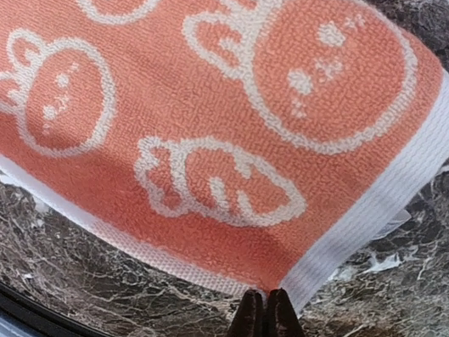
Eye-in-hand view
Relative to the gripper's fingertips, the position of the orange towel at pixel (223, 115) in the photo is higher.
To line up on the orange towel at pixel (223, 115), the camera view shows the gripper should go up.
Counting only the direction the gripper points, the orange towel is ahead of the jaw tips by 3 cm.
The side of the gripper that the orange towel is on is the left.
